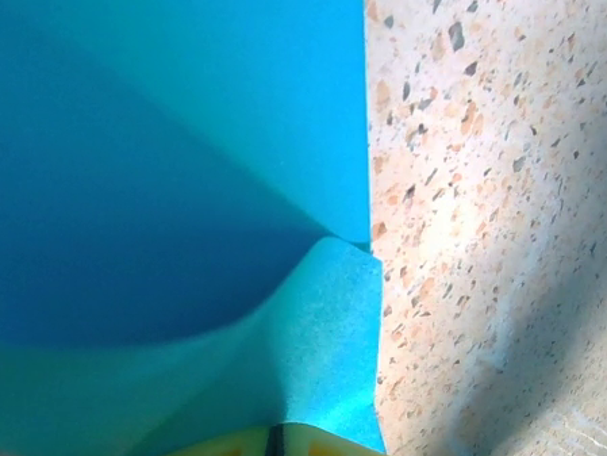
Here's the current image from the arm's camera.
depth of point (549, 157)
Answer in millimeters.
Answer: 123 millimeters
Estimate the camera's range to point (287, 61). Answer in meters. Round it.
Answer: 0.06 meters
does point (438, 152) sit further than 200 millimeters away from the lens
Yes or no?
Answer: no
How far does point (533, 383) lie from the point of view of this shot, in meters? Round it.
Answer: 0.18 meters
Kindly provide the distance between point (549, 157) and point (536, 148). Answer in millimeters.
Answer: 9 millimeters
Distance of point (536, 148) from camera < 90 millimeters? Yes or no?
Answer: no
